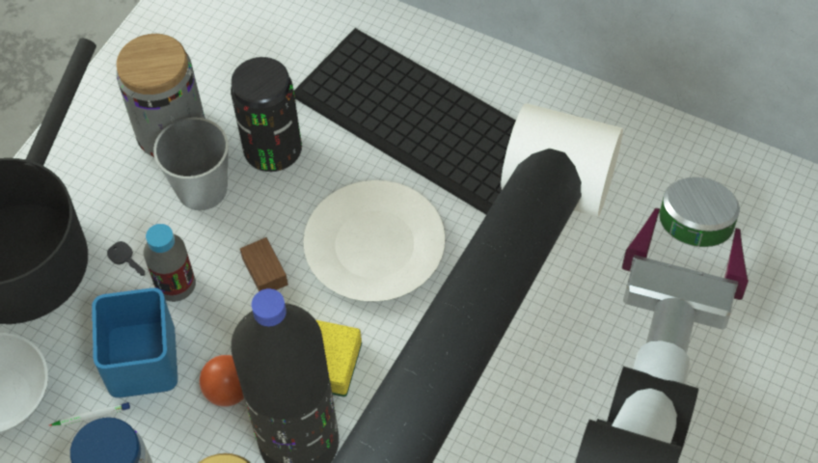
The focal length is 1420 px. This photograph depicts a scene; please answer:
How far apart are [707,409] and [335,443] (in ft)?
1.342

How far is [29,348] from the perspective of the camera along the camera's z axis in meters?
1.581

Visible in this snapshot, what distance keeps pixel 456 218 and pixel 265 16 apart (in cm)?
40.1

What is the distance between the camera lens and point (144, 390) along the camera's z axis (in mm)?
1573

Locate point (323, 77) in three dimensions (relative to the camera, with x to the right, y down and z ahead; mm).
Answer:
(-108, -194, 1789)

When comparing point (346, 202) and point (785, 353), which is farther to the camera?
point (346, 202)

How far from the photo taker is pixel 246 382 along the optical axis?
134.8 cm

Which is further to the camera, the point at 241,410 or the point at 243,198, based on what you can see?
the point at 243,198

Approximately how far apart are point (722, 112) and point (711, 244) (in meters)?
0.234

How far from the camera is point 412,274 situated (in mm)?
1642

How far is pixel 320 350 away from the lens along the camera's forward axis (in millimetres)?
1344

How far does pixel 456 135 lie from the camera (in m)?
1.740

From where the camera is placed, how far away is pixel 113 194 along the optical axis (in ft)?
5.656

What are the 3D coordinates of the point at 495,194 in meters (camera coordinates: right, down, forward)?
(0.103, -0.044, 1.690)

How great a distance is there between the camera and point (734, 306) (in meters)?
1.622

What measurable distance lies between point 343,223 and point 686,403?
1.674 ft
